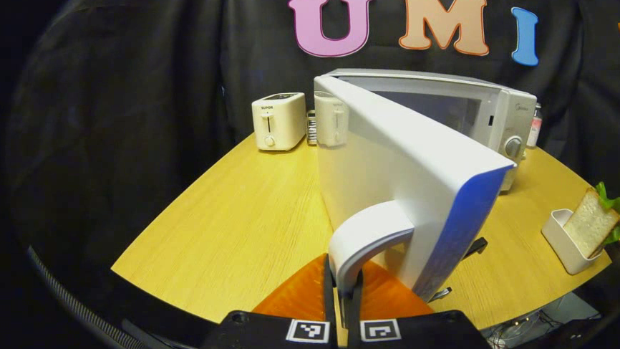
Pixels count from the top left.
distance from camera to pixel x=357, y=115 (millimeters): 151
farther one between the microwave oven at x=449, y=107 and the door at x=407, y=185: microwave oven
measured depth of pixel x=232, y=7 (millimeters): 618
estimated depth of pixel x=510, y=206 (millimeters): 324
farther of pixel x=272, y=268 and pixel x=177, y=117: pixel x=177, y=117
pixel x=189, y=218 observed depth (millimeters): 388
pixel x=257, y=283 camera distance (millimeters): 265
